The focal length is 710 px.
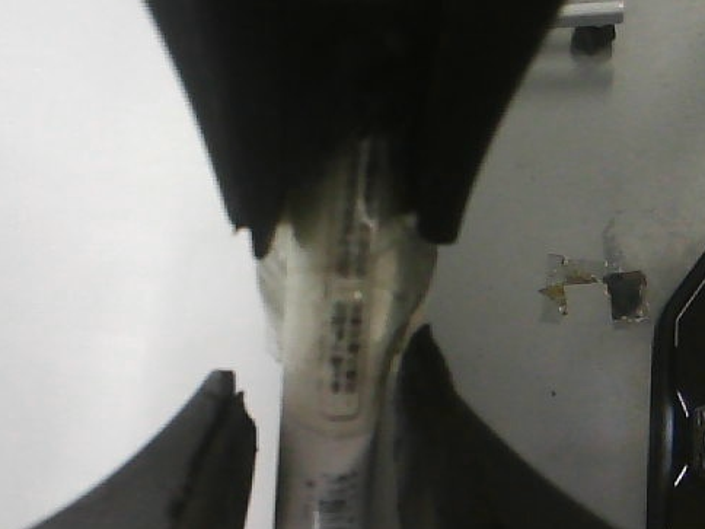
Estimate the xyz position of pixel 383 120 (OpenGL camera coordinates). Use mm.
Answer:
(3, 15, -77)

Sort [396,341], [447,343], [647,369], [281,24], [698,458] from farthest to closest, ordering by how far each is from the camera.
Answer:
[447,343], [647,369], [698,458], [396,341], [281,24]

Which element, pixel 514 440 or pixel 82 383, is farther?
pixel 514 440

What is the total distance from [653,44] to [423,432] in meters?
1.156

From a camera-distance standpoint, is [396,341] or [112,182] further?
[112,182]

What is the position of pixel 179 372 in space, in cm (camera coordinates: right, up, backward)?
(-7.9, -4.9, -32.4)

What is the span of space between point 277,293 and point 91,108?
0.242 meters

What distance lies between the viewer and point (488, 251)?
1083 mm

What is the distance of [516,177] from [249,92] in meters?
1.072

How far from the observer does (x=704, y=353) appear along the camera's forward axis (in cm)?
84.1

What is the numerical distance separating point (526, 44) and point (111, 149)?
27.4 centimetres

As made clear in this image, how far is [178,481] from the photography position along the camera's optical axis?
0.080 meters

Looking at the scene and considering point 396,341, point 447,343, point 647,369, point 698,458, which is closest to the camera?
point 396,341

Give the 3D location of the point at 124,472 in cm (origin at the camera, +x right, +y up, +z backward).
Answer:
(-2.7, -2.5, -8.4)

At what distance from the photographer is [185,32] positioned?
69 mm

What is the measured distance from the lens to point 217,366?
337 millimetres

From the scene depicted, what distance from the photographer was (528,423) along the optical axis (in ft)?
3.264

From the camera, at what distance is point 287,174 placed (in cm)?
8.4

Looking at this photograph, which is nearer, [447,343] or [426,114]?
[426,114]

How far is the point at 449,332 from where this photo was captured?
1064mm

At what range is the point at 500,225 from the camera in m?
1.090

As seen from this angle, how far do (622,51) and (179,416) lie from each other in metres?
1.157
